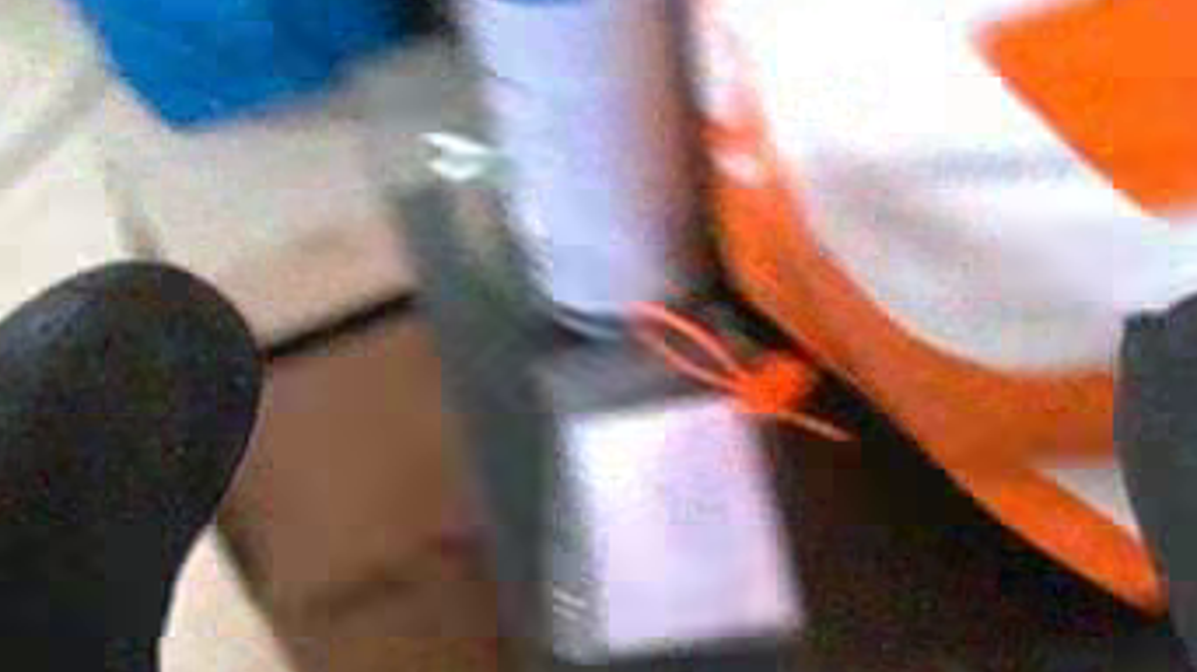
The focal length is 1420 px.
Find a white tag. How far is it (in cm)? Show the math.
Location: (680, 561)
Edge pixels: (574, 537), (775, 513)
Apparent size = √((775 − 574)² + (537 − 513)²) = 202 px
Real size ≈ 5.6 cm
Distance from the camera = focal length × real size / apparent size = 1420 × 5.6 / 202 = 39.4 cm
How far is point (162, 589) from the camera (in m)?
0.086
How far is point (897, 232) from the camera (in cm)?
30.5
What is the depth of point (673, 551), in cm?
38.4
